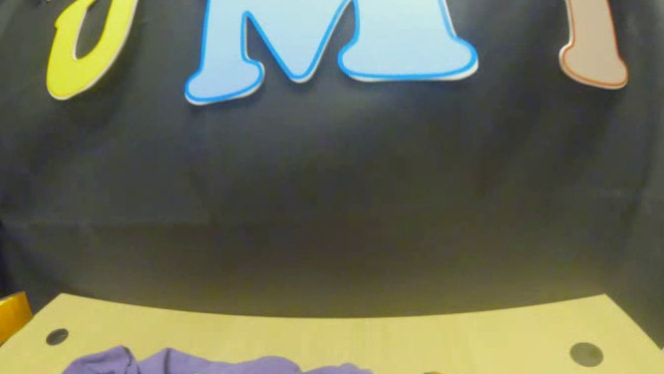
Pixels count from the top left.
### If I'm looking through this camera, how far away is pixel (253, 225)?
42.2 cm

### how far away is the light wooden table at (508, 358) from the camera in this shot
29.4 cm

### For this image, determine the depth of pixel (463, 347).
32.9 cm

